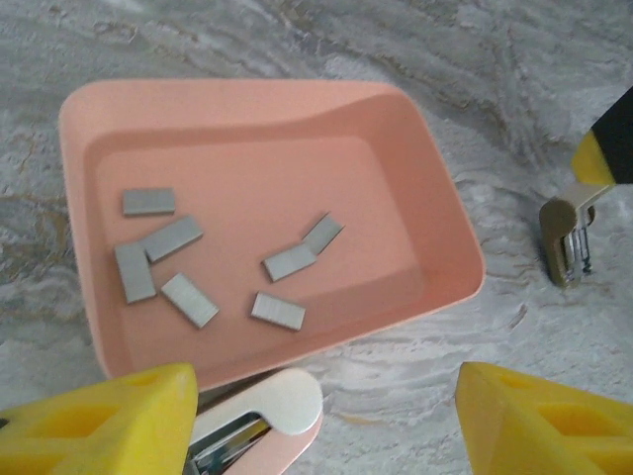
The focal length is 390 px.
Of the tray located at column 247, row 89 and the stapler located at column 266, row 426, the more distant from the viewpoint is the tray.
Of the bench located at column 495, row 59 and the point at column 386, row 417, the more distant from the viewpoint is the bench located at column 495, row 59.
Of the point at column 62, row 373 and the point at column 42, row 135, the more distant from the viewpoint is the point at column 42, row 135.
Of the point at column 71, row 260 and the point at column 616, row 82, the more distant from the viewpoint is the point at column 616, row 82.
